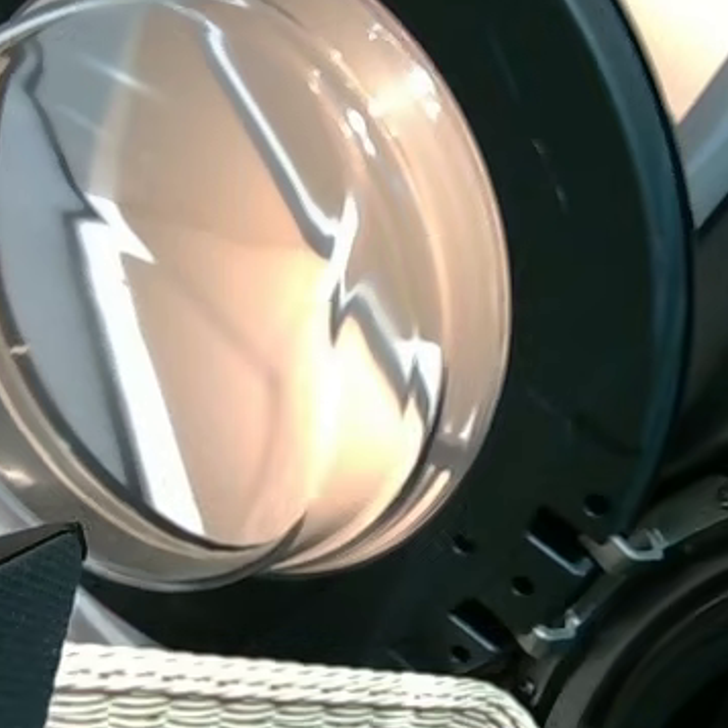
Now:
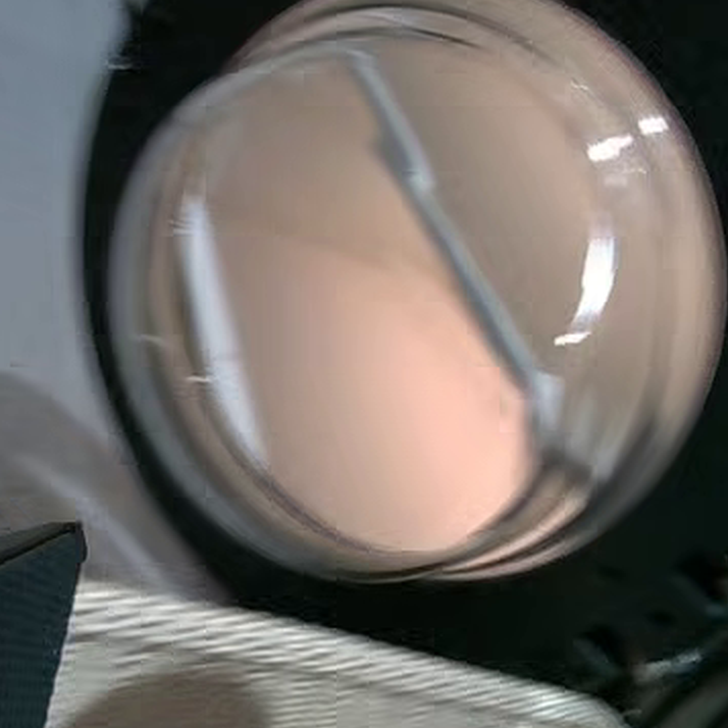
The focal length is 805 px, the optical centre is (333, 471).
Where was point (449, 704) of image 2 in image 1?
[268, 711]
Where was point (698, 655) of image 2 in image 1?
[576, 618]
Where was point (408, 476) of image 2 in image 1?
[232, 469]
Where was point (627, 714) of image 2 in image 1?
[519, 692]
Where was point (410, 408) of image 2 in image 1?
[220, 397]
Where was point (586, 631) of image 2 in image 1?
[454, 608]
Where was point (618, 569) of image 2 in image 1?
[471, 538]
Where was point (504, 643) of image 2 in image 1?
[380, 631]
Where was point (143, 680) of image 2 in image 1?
out of view
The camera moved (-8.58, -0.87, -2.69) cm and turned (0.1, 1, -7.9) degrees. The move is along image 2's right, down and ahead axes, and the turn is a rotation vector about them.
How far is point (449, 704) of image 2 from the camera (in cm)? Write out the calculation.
Match in image 1: (268, 711)
Lens distortion: small
Without the rotation = (268, 711) rotated by (-0.1, -1, 7.9) degrees = (221, 701)
Shift in x = 221 - 449 = -228 px
Pixels from centre = 221 - 333 = -112 px
Depth = (focal length × move right - pixels from centre × move ahead) / shift = (805 × (-8.58) - (-112) × (-2.69)) / (-228) = (-6906.9 - 301.28) / (-228) = -7208.18 / (-228) = 31.6 cm
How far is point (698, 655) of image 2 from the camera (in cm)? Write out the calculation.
Match in image 1: (576, 618)
Lens distortion: small
Without the rotation = (576, 618) rotated by (-0.1, -1, 7.9) degrees = (538, 650)
Shift in x = 538 - 698 = -160 px
Pixels from centre = 538 - 333 = 205 px
Depth = (focal length × move right - pixels from centre × move ahead) / shift = (805 × (-8.58) - 205 × (-2.69)) / (-160) = (-6906.9 - (-551.45)) / (-160) = -6355.45 / (-160) = 39.7 cm
